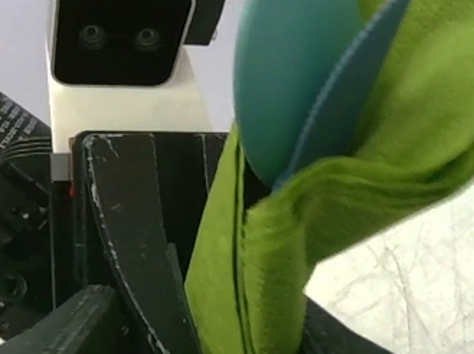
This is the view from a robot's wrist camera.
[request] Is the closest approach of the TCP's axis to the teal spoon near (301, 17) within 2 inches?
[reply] No.
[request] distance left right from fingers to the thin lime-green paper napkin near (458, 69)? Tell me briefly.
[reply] From here, 1.7 inches to the right.
